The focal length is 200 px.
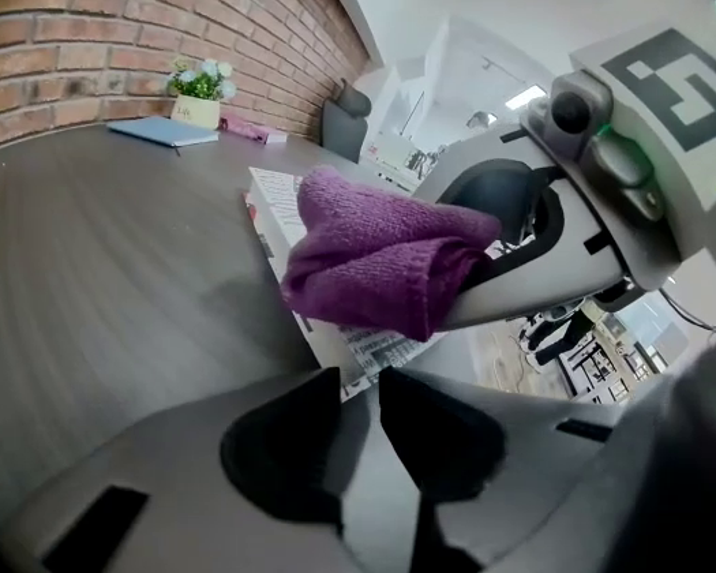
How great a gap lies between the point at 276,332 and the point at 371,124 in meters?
1.726

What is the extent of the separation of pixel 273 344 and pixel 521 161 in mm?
188

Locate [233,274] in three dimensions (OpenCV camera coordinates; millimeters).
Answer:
(-92, -7, 139)

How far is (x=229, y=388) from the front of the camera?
0.089 metres

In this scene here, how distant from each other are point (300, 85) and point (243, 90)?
351 millimetres

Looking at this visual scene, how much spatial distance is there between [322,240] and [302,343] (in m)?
0.072

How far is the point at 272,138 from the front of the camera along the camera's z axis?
0.478m

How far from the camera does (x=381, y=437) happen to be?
10.5 centimetres

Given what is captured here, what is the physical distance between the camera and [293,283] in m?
0.093

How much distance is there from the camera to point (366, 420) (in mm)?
110

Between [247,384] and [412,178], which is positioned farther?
[412,178]

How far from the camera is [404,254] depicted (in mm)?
82

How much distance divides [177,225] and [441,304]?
211 millimetres

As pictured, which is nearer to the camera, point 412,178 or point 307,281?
point 307,281

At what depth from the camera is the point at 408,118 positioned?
1.959 m

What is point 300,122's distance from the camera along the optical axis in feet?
2.854

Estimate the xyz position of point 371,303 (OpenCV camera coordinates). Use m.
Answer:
(0.006, 0.007, 0.088)

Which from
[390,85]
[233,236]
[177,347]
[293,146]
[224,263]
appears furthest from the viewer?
[390,85]

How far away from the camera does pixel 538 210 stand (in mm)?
92

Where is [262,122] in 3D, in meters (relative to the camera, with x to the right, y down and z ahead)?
(-0.400, -0.678, 0.658)

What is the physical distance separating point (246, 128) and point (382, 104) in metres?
1.341

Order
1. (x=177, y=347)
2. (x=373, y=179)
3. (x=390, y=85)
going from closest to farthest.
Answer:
(x=177, y=347), (x=373, y=179), (x=390, y=85)

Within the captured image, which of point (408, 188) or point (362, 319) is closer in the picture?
point (362, 319)
